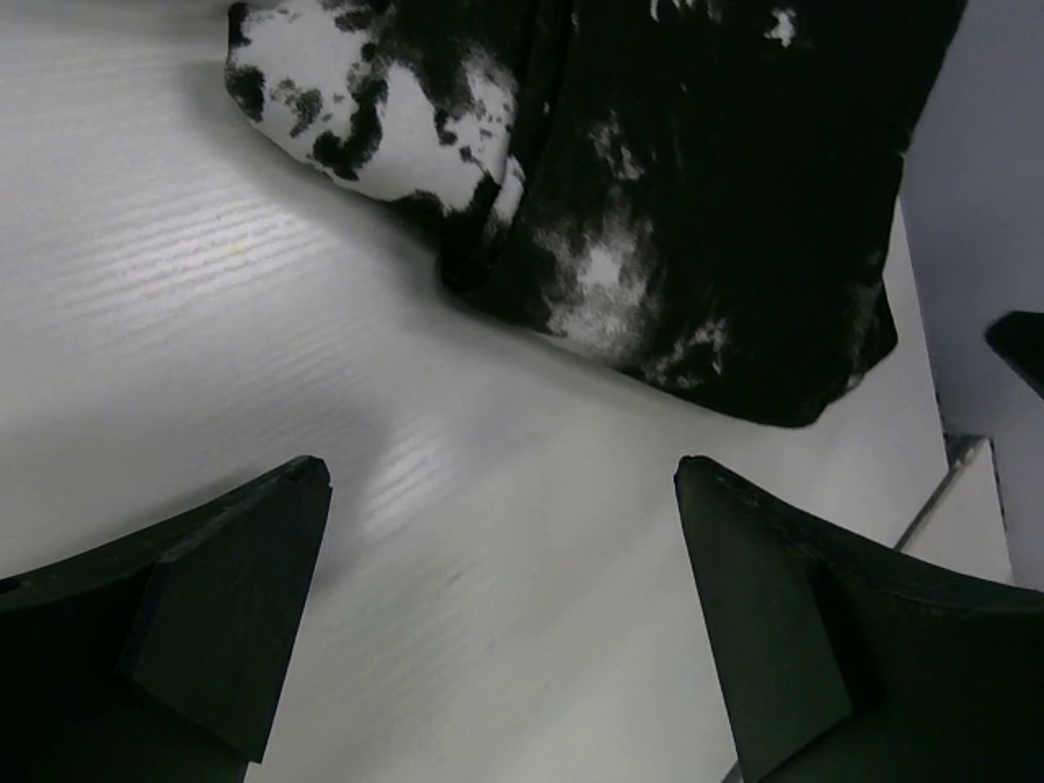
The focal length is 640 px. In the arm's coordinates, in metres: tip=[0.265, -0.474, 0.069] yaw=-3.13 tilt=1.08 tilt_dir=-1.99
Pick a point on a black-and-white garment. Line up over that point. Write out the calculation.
Black-and-white garment: pixel (658, 180)
Going straight down, the gripper lands at: (400, 461)
Gap right in the image ≈ 0.061 m
Gap up in the image ≈ 0.084 m
Image right, in the arm's axes = (cos(yaw), sin(yaw)) = (cos(-3.13), sin(-3.13)) = (-1.000, -0.012)
Image up, in the arm's axes = (-sin(yaw), cos(yaw)) = (0.012, -1.000)
Move = gap right · image right + gap up · image up = 0.061 · (-1.000, -0.012) + 0.084 · (0.012, -1.000) = (-0.060, -0.085) m
New position = tip + move = (0.265, -0.474) + (-0.060, -0.085) = (0.205, -0.559) m
Distance to move = √((-0.060)² + (-0.085)²) = 0.104 m
Lined up to begin with (within 0.02 m)? 0.104 ≥ 0.02, so no
